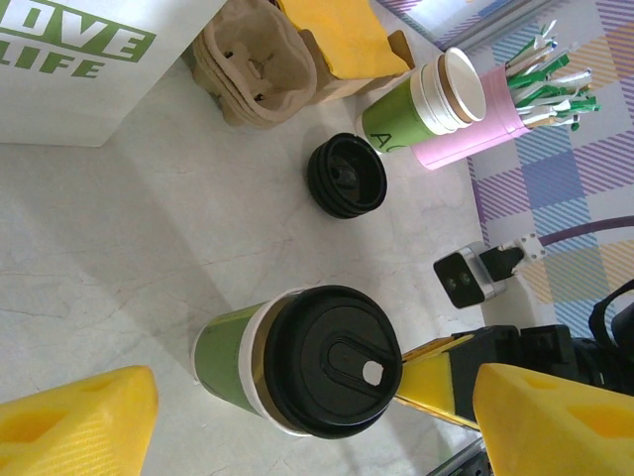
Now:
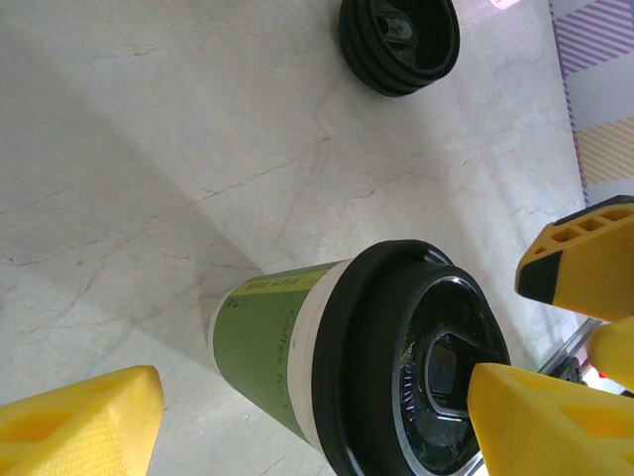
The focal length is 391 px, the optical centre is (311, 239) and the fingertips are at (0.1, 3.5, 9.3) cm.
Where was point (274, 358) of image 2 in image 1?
[231, 357]
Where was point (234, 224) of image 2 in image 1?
[219, 285]
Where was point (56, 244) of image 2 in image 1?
[109, 276]
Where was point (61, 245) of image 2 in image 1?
[112, 277]
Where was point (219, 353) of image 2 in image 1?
[197, 366]
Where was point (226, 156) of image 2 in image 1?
[221, 240]
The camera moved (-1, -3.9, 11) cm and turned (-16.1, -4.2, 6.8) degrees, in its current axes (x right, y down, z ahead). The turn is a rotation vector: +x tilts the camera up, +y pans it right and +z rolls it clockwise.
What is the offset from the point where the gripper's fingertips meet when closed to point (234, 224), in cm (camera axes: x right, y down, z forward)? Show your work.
Match in image 1: (219, 285)
Lens distortion: small
Without the rotation = (219, 285) rotated by (16.1, 4.2, -6.8) degrees = (248, 184)
Shift in y = 184 − 224 = -40 px
Pixels from centre = 184 − 239 = -55 px
Depth = (focal length × move down − pixels from centre × move ahead) / shift = (391 × (-3.9) − (-55) × 11) / (-40) = (-1524.9 − (-605)) / (-40) = -919.9 / (-40) = 23.0 cm
Right of the camera = (x − centre x) × depth / focal length = (234 − 311) × 23.0 / 391 = -4.5 cm
Down from the camera = (y − centre y) × depth / focal length = (224 − 239) × 23.0 / 391 = -0.9 cm
Offset = (right, down, depth) − fingertips = (-4.5, -0.9, 23.0) − (0.1, 3.5, 9.3) = (-4.6, -4.4, 13.7) cm
Between the fingers? no
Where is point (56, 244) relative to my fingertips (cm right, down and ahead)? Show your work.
Match in image 1: (109, 276)
Lens distortion: small
Without the rotation = (109, 276) rotated by (16.1, 4.2, -6.8) degrees = (142, 188)
Shift in x = 142 − 56 = 86 px
Pixels from centre = 142 − 311 = -169 px
Depth = (focal length × move right − pixels from centre × move ahead) / shift = (391 × (-1) − (-169) × 11) / 86 = (-391 − (-1859)) / 86 = 1468 / 86 = 17.1 cm
Right of the camera = (x − centre x) × depth / focal length = (56 − 311) × 17.1 / 391 = -11.2 cm
Down from the camera = (y − centre y) × depth / focal length = (244 − 239) × 17.1 / 391 = 0.2 cm
Offset = (right, down, depth) − fingertips = (-11.2, 0.2, 17.1) − (0.1, 3.5, 9.3) = (-11.3, -3.3, 7.8) cm
Between the fingers? no
